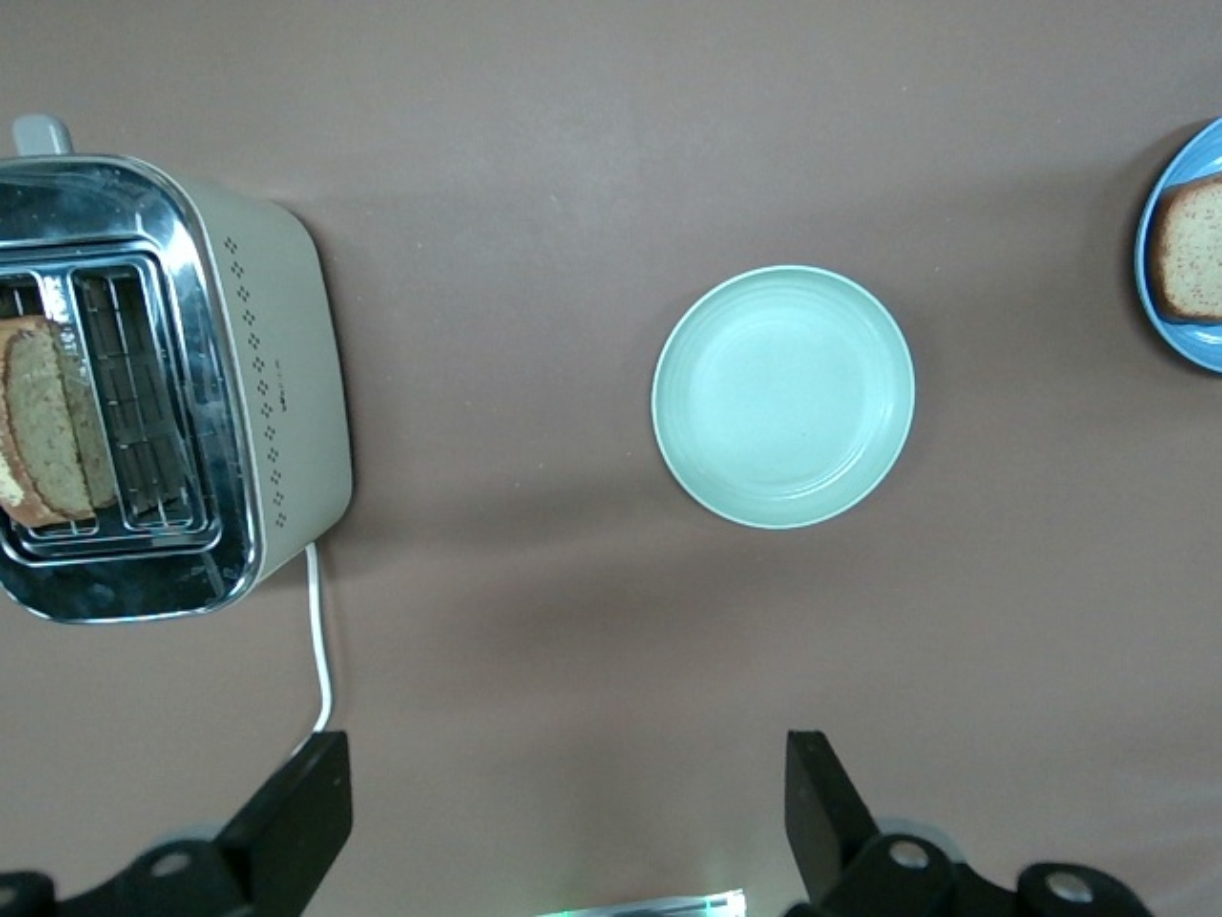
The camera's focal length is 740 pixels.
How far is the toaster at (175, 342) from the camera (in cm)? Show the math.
True size ~ 23.8 cm
Edges: (175, 176), (175, 616)
Apparent size = 616 - 176 = 440 px
Depth = focal length * true size / apparent size = 740 * 23.8 / 440 = 40.0 cm
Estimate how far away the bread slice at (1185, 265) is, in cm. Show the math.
True size ~ 9.8 cm
Edges: (1185, 184), (1185, 319)
Apparent size = 319 - 184 = 135 px
Depth = focal length * true size / apparent size = 740 * 9.8 / 135 = 53.7 cm
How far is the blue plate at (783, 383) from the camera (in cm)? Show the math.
True size ~ 20.0 cm
Edges: (783, 266), (783, 528)
Apparent size = 528 - 266 = 262 px
Depth = focal length * true size / apparent size = 740 * 20.0 / 262 = 56.5 cm
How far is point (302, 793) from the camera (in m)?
0.128
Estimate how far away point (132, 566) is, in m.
0.407
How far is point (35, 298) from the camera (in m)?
0.397
